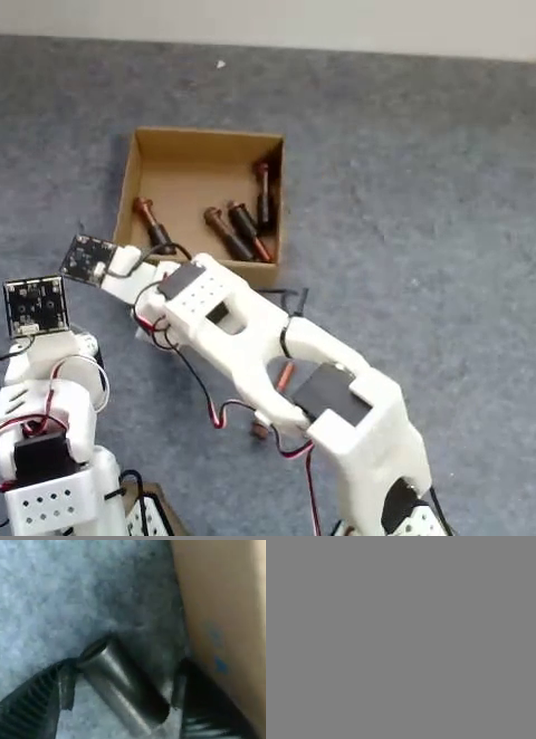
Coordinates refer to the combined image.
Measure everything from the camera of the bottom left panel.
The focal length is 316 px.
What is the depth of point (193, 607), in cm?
10.7
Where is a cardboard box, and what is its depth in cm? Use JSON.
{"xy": [225, 592], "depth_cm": 8.1}
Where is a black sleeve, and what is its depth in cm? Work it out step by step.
Location: (127, 690)
Endpoints: (91, 646), (156, 726)
Size in the image = sqrt((156 - 91)^2 + (726 - 646)^2) = 103 px
Real size ≈ 3.4 cm
Distance = focal length * real size / size in the image = 316 * 3.4 / 103 = 10.4 cm
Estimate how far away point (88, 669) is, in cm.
10.3
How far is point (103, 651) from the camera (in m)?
0.101
